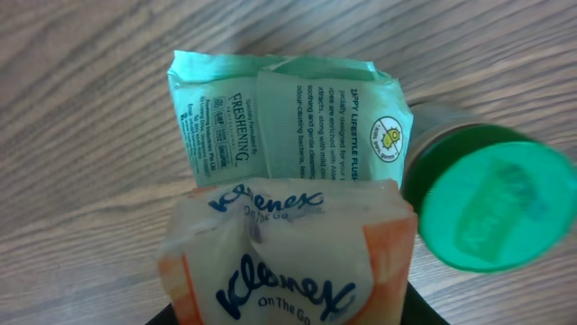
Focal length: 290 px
Operator: Check which of the point at <392, 289> and the point at <84, 14> is farther from the camera.
1. the point at <392, 289>
2. the point at <84, 14>
Robot: 2.
Operator: Check which of the point at <427, 86> and the point at <466, 136> is farther from the camera.
1. the point at <466, 136>
2. the point at <427, 86>
Robot: 2.
Operator: If I'm looking through this camera, how far away is the point at <105, 143>?
1. 0.21 m
2. 0.12 m
Robot: 1.
Operator: camera to the point at <60, 173> distance pls
1. 0.63 m
2. 0.22 m
3. 0.37 m
Robot: 2.
Operator: Quick one: depth of the point at <179, 182>?
1. 0.22 m
2. 0.43 m
3. 1.69 m
4. 0.85 m
Robot: 1.
